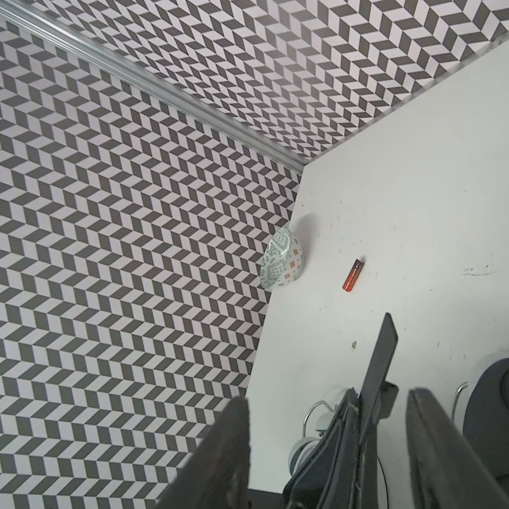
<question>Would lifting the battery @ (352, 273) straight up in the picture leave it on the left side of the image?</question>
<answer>no</answer>
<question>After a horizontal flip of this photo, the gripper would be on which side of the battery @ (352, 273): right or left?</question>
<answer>right</answer>
